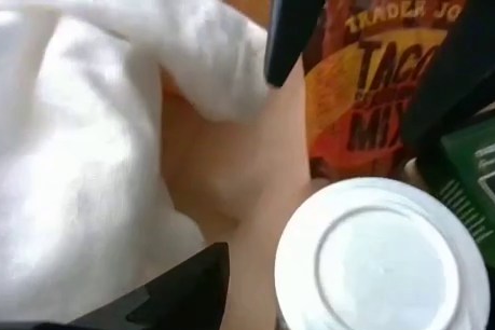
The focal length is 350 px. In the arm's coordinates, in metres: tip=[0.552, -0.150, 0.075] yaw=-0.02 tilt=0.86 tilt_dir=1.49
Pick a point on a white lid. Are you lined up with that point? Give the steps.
White lid: at (382, 282)
Spot straight below the gripper: (317, 257)
Gap right in the picture ≈ 0.007 m
Gap up in the picture ≈ -0.018 m
Picture right, in the arm's axes = (cos(yaw), sin(yaw)) = (cos(-0.02), sin(-0.02)) = (1.000, -0.020)
Picture up, in the arm's axes = (-sin(yaw), cos(yaw)) = (0.020, 1.000)
Move = gap right × picture right + gap up × picture up = 0.007 × (1.000, -0.020) + (-0.018) × (0.020, 1.000) = (0.007, -0.018) m
New position = tip + move = (0.552, -0.150) + (0.007, -0.018) = (0.559, -0.168) m
Distance to move = √(0.007² + (-0.018)²) = 0.019 m
Lined up (within 0.02 m)? 0.019 < 0.02, so yes
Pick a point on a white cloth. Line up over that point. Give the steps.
White cloth: at (63, 230)
Spot straight below the gripper: (317, 257)
Gap right in the picture ≈ -0.055 m
Gap up in the picture ≈ -0.010 m (measured in the arm's xy plane; from this camera angle, the point appears above the landing spot)
Picture right, in the arm's axes = (cos(yaw), sin(yaw)) = (cos(-0.02), sin(-0.02)) = (1.000, -0.020)
Picture up, in the arm's axes = (-sin(yaw), cos(yaw)) = (0.020, 1.000)
Move = gap right × picture right + gap up × picture up = -0.055 × (1.000, -0.020) + (-0.010) × (0.020, 1.000) = (-0.055, -0.009) m
New position = tip + move = (0.552, -0.150) + (-0.055, -0.009) = (0.497, -0.159) m
Distance to move = √((-0.055)² + (-0.009)²) = 0.056 m
Lined up already (within 0.02 m)? 0.056 ≥ 0.02, so no
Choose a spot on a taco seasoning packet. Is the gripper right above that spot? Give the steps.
Taco seasoning packet: at (376, 38)
Spot straight below the gripper: (317, 257)
Gap right in the picture ≈ 0.022 m
Gap up in the picture ≈ 0.076 m
Picture right, in the arm's axes = (cos(yaw), sin(yaw)) = (cos(-0.02), sin(-0.02)) = (1.000, -0.020)
Picture up, in the arm's axes = (-sin(yaw), cos(yaw)) = (0.020, 1.000)
Move = gap right × picture right + gap up × picture up = 0.022 × (1.000, -0.020) + 0.076 × (0.020, 1.000) = (0.024, 0.076) m
New position = tip + move = (0.552, -0.150) + (0.024, 0.076) = (0.576, -0.074) m
Distance to move = √(0.024² + 0.076²) = 0.080 m
Lined up (within 0.02 m)? 0.080 ≥ 0.02, so no
